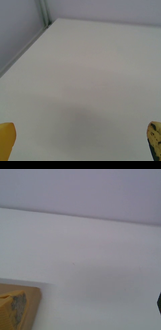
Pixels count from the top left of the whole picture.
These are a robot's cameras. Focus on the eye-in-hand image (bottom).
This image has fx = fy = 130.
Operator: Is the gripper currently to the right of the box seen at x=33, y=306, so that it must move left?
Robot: yes
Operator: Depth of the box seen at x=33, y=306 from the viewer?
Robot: 0.287 meters
